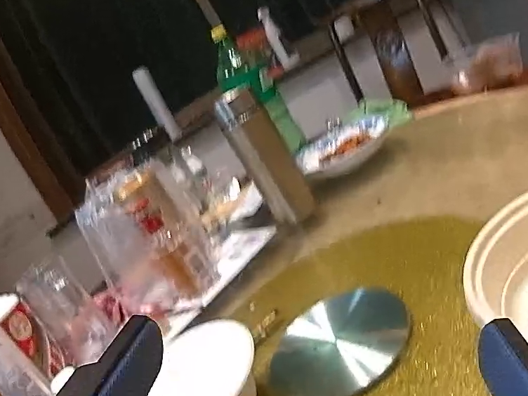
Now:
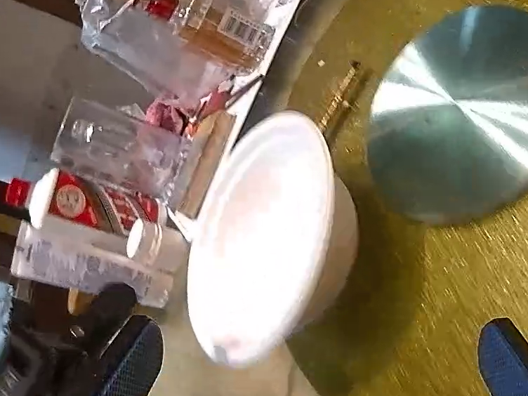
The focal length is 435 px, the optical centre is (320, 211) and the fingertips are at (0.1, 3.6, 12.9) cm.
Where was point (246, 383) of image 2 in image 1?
out of view
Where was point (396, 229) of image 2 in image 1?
out of view
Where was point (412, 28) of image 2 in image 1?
[320, 295]
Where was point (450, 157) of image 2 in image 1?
[323, 371]
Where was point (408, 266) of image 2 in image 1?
out of view
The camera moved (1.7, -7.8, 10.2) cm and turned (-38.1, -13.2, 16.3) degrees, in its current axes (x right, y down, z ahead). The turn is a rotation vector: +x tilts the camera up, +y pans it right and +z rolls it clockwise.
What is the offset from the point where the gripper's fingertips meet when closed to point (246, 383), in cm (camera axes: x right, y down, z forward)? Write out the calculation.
Match in image 1: out of view, so can't triangulate
Depth by eye ≈ 30.4 cm
Right of the camera ≈ -5.5 cm
Down from the camera ≈ 12.8 cm
Offset = (right, down, depth) - fingertips = (-5.5, 12.8, 30.4) - (0.1, 3.6, 12.9) = (-5.6, 9.2, 17.5) cm
Would closing now pinch that exact spot? no
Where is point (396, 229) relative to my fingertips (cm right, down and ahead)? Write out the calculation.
Match in image 1: out of view, so can't triangulate
Depth by eye ≈ 21.1 cm
Right of the camera = (x - centre x) · depth / focal length = (396 - 320) · 21.1 / 435 = 3.7 cm
Down from the camera = (y - centre y) · depth / focal length = (229 - 211) · 21.1 / 435 = 0.9 cm
Offset = (right, down, depth) - fingertips = (3.7, 0.9, 21.1) - (0.1, 3.6, 12.9) = (3.6, -2.7, 8.2) cm
Would closing now pinch that exact spot? no
